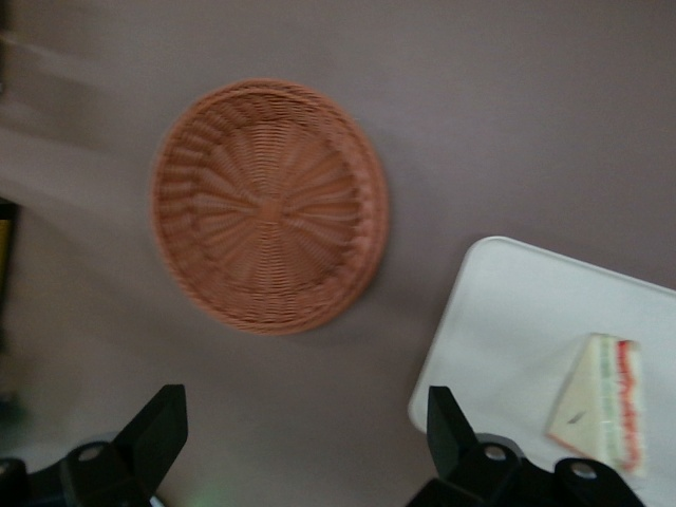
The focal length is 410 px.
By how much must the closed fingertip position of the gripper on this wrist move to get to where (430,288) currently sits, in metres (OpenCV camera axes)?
(0.122, -0.016, 0.339)

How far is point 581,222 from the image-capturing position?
45.9 cm

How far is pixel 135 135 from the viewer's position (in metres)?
0.55

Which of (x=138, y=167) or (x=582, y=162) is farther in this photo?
(x=138, y=167)

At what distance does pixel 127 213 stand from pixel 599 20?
61.6cm

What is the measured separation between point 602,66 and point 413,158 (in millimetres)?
217

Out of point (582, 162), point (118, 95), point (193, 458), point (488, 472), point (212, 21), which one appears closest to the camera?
point (488, 472)

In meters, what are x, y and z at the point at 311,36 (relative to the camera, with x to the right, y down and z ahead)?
(-0.036, -0.265, 0.485)

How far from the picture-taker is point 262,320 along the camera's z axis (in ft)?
1.65

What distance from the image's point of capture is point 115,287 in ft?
1.94

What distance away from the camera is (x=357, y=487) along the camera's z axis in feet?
1.85

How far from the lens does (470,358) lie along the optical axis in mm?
505

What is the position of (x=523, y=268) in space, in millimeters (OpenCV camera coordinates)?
(213, 11, 476)

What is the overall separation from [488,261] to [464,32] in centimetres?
26.0

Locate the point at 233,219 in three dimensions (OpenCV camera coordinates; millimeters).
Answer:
(-137, -51, 526)

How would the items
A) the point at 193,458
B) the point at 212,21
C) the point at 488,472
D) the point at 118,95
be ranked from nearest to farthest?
the point at 488,472, the point at 212,21, the point at 118,95, the point at 193,458

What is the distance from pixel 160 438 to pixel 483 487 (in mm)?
95

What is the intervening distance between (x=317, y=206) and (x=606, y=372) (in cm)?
39.3

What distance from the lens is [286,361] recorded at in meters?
0.56

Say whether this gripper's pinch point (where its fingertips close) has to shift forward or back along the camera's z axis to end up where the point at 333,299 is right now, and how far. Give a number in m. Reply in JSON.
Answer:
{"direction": "forward", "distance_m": 0.312}

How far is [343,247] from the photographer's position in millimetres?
497

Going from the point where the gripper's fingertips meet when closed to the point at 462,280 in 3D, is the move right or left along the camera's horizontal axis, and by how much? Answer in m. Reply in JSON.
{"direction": "right", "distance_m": 0.157}

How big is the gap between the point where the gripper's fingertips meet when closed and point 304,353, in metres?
0.39

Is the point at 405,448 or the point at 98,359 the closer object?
the point at 405,448

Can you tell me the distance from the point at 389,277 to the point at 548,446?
286mm

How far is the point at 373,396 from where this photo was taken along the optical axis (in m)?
0.54

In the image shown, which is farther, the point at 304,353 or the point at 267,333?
the point at 304,353
